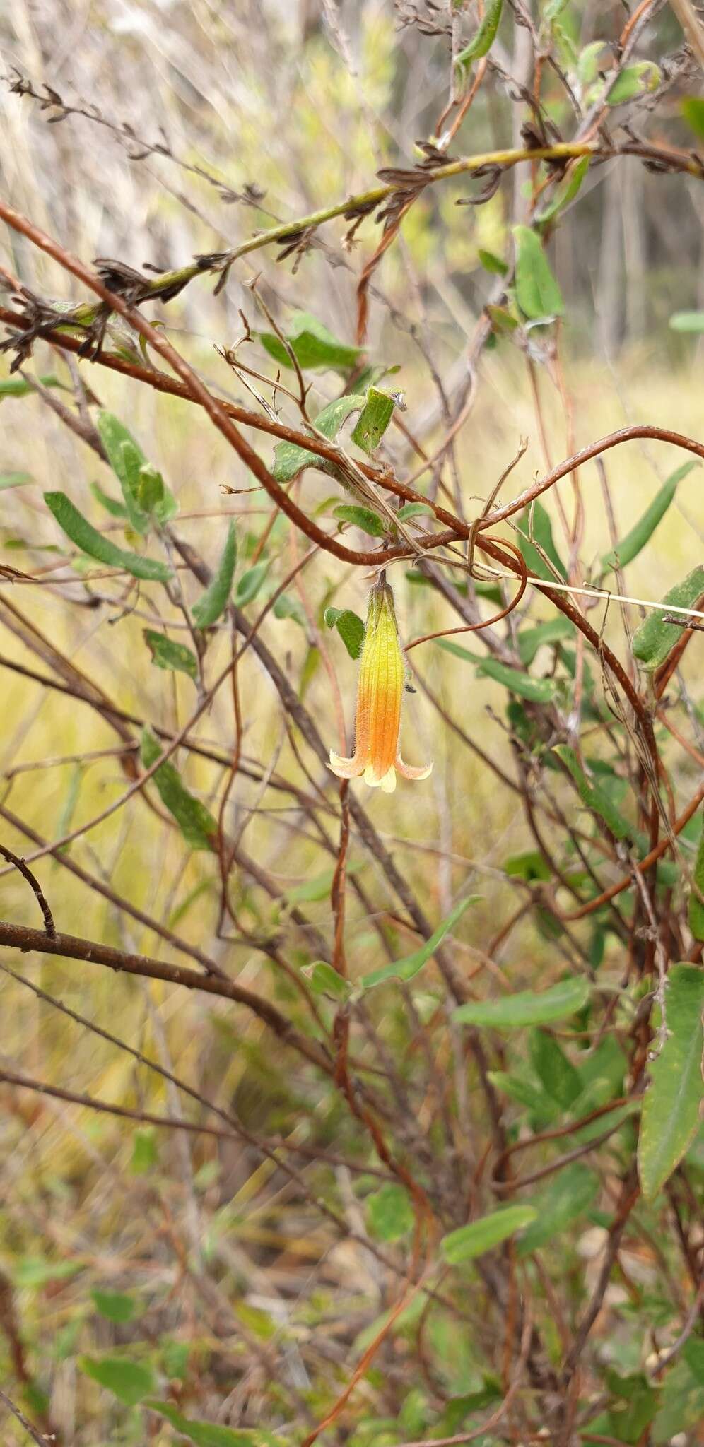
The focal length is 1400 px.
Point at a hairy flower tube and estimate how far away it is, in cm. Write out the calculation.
Pixel: (378, 702)
Edge pixels: (374, 788), (383, 583)
Size in the image = √((383 - 374)² + (788 - 583)²) = 205 px
Actual size ≈ 3.2 cm
Distance from the camera = focal length × actual size / size in the image = 1400 × 3.2 / 205 = 21.9 cm
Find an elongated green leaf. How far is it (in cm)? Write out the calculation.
Pixel: (526, 1006)
Edge pixels: (454, 1019), (589, 995)
Size in the image = √((589 - 454)² + (1019 - 995)²) = 137 px
Actual size ≈ 2.7 cm
Distance from the camera = focal length × actual size / size in the image = 1400 × 2.7 / 137 = 27.6 cm
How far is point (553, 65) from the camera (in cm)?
28.2
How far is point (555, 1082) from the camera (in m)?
0.31
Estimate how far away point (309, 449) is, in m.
0.20
